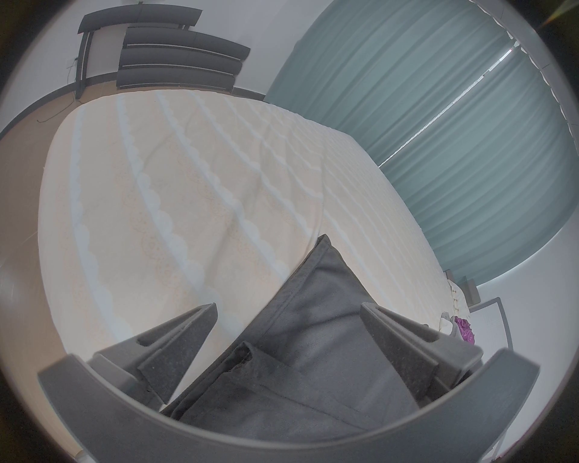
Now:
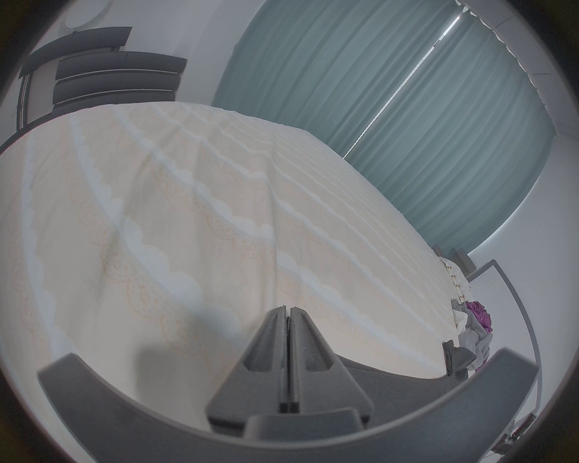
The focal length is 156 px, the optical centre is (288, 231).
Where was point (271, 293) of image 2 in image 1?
[319, 221]
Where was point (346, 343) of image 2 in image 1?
[347, 260]
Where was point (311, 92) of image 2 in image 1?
[361, 99]
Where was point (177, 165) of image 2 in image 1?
[276, 153]
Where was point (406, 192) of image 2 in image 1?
[430, 211]
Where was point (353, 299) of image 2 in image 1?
[355, 245]
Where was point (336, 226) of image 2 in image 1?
[355, 209]
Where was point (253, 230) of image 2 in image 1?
[313, 195]
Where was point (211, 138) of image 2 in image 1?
[288, 138]
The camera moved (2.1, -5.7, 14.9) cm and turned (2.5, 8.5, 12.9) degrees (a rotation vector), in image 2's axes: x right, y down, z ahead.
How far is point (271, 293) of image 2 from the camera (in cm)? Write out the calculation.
Match in image 1: (319, 221)
Lens distortion: small
With the camera's turn undone = (319, 221) rotated by (-2.5, -8.5, -12.9) degrees = (293, 224)
Shift in y = 224 - 293 = -69 px
Pixels from centre = 224 - 231 = -7 px
Depth = (focal length * move down - pixels from centre * move ahead) / shift = (156 * (-5.7) - (-7) * 14.9) / (-69) = (-889.2 - (-104.3)) / (-69) = -784.9 / (-69) = 11.4 cm
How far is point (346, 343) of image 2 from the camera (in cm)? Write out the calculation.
Match in image 1: (347, 260)
Lens distortion: too large to triangulate
Depth: about 11.3 cm
